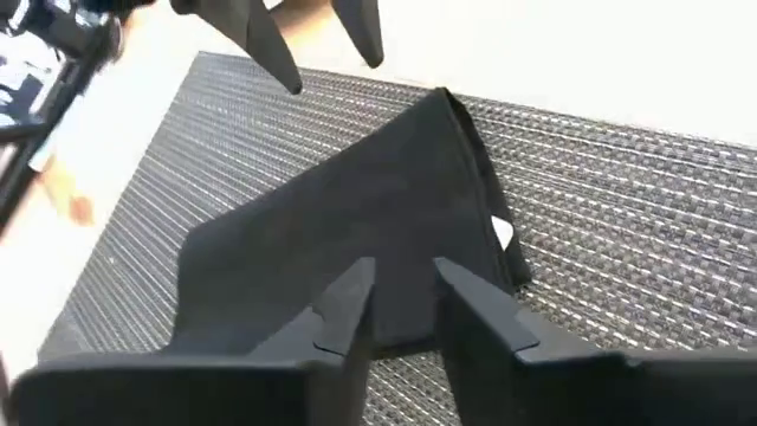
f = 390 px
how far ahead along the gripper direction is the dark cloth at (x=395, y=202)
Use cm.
11.9
